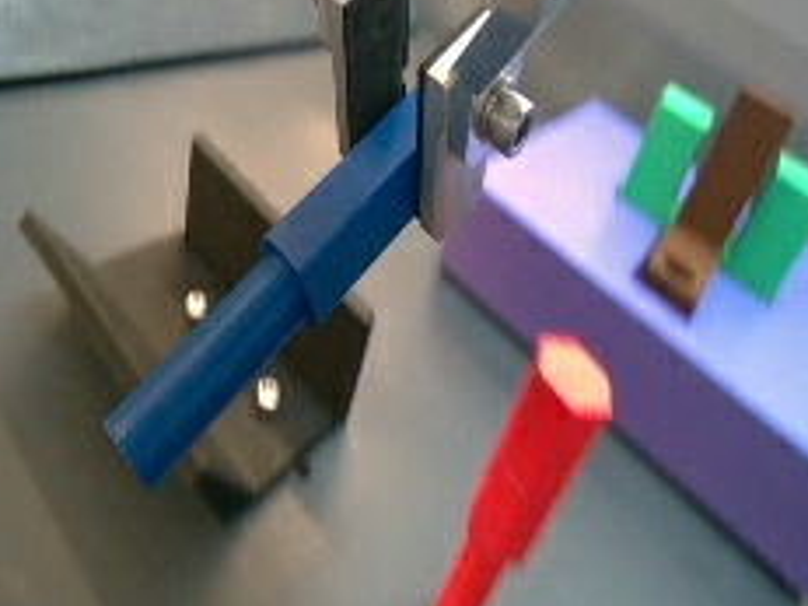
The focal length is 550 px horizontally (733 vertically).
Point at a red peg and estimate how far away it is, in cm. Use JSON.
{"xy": [564, 404], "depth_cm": 14.1}
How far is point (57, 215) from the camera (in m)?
0.281
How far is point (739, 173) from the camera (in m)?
0.308
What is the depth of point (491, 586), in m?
0.181
